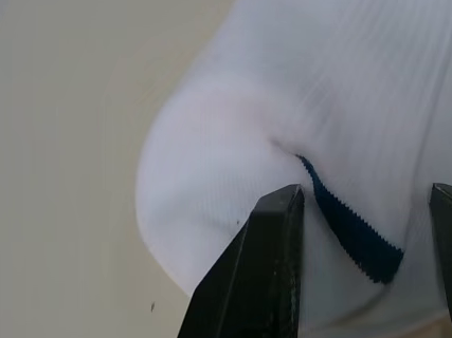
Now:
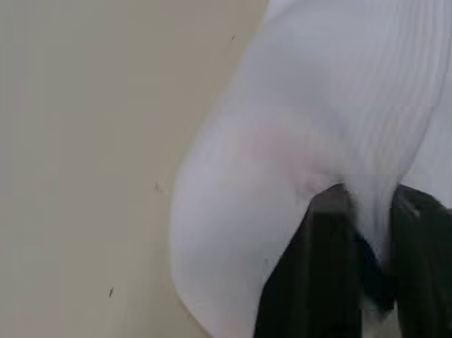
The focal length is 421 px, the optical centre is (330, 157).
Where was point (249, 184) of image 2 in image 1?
[265, 186]
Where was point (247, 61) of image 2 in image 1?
[258, 49]
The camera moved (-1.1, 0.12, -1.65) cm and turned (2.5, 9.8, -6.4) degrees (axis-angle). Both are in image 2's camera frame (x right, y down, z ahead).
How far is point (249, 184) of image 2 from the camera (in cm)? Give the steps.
In image 1: (265, 186)
Lens distortion: small
With the camera's turn undone = (265, 186) rotated by (-2.5, -9.8, 6.4) degrees = (184, 194)
Disparity in x = 184 - 249 = -65 px
Pixels from centre = 184 - 330 = -146 px
Depth = (focal length * move right - pixels from centre * move ahead) / disparity = (421 * (-1.1) - (-146) * (-1.65)) / (-65) = (-463.1 - 240.9) / (-65) = -704 / (-65) = 10.8 cm
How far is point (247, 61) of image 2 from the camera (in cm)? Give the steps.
In image 1: (258, 49)
Lens distortion: small
With the camera's turn undone = (258, 49) rotated by (-2.5, -9.8, 6.4) degrees = (194, 53)
Disparity in x = 194 - 247 = -53 px
Pixels from centre = 194 - 330 = -136 px
Depth = (focal length * move right - pixels from centre * move ahead) / disparity = (421 * (-1.1) - (-136) * (-1.65)) / (-53) = (-463.1 - 224.4) / (-53) = -687.5 / (-53) = 13.0 cm
